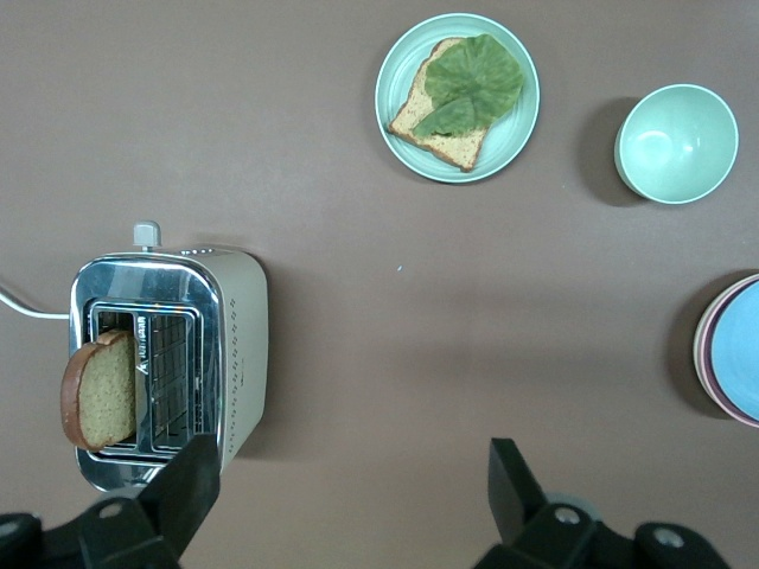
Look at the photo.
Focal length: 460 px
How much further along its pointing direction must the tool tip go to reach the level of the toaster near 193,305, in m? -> I'd say 0.273 metres.
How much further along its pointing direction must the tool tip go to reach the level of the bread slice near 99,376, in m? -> I'd say 0.253 metres.
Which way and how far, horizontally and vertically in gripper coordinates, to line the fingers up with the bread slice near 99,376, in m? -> Move 0.252 metres to the left and 0.040 metres down.
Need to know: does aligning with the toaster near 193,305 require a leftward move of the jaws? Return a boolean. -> true
